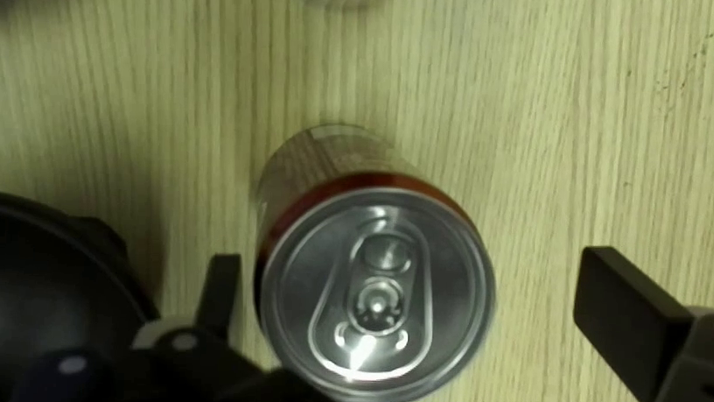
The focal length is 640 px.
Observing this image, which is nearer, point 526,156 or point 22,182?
point 22,182

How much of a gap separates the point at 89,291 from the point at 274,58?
10.7cm

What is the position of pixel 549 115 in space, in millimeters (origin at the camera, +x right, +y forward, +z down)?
(72, 250, -32)

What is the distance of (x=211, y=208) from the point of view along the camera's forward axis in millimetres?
241

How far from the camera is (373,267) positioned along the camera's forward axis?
147 millimetres

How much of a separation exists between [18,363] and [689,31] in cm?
27.7

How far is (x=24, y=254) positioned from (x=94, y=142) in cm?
4.7

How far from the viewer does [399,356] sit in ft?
0.50

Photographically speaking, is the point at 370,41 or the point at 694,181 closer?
the point at 370,41

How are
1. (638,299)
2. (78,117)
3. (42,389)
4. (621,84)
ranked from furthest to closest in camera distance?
(621,84) > (78,117) > (638,299) > (42,389)

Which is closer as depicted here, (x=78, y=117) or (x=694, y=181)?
(x=78, y=117)

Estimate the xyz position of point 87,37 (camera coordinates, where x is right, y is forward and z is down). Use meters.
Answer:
(-0.096, 0.220, -0.059)

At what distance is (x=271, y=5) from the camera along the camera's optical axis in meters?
0.23

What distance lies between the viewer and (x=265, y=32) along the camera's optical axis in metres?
0.23

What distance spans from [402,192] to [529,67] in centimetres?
12.5

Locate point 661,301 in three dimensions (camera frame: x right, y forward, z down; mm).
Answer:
(61, 136, 20)

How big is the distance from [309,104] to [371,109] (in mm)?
23

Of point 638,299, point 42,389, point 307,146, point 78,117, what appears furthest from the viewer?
point 78,117

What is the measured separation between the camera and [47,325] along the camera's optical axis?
225mm

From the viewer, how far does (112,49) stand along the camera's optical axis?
0.22 meters

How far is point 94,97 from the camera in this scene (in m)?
0.23

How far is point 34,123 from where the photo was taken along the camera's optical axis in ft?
0.73
